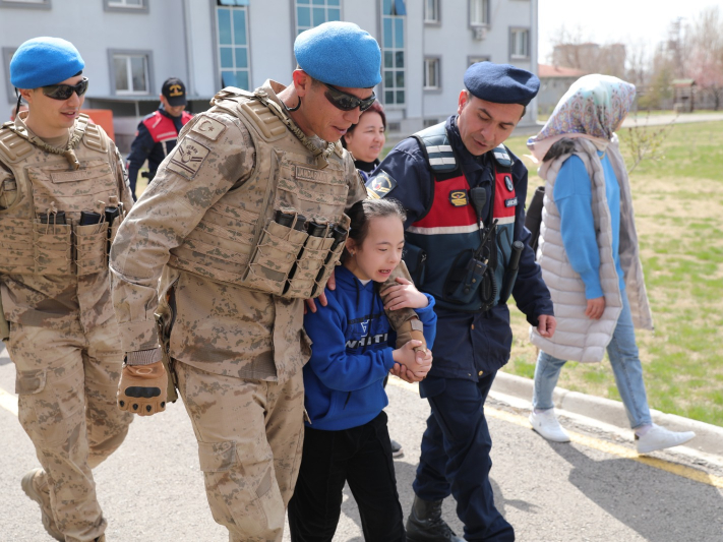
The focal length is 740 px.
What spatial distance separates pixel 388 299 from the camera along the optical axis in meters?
2.79

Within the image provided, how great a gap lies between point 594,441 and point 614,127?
190cm

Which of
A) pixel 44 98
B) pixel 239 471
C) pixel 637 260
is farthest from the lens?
pixel 637 260

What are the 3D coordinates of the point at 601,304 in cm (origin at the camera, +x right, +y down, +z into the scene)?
(138, 19, 426)

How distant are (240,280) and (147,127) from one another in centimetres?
541

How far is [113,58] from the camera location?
81.6 ft

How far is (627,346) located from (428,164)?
201 cm

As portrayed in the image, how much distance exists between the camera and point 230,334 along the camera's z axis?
244cm

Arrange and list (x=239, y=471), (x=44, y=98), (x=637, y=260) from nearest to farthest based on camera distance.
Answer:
1. (x=239, y=471)
2. (x=44, y=98)
3. (x=637, y=260)

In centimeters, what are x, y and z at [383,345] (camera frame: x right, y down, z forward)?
(9, 29, 287)

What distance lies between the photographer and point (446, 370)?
316cm

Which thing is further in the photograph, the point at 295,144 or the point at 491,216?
the point at 491,216

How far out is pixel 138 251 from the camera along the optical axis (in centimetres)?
219

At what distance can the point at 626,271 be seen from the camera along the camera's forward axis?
4463 millimetres

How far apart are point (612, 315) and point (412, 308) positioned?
191cm

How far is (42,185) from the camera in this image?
3.11 meters

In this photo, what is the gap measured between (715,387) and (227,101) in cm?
426

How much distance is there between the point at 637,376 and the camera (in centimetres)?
433

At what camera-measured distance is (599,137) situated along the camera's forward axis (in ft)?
14.0

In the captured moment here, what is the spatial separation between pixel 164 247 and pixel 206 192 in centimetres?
21

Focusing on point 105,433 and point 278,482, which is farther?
point 105,433

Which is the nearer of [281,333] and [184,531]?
[281,333]

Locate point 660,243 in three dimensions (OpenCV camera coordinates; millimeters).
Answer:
(4333, -398, 10758)
